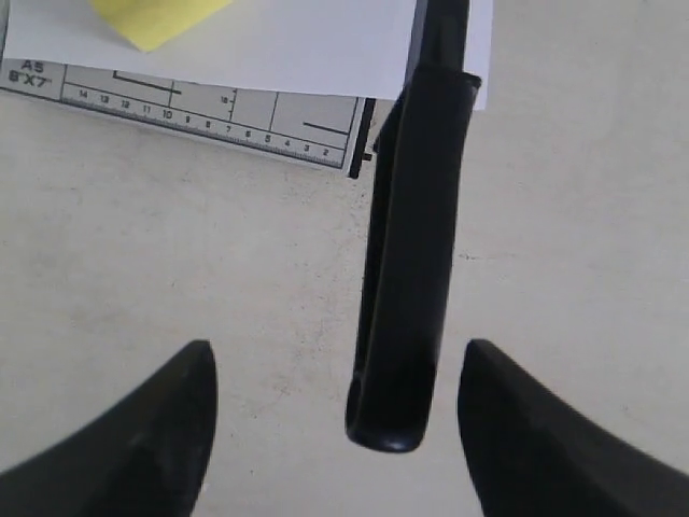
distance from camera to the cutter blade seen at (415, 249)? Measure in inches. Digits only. 5.3
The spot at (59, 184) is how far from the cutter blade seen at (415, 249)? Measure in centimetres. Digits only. 24.4
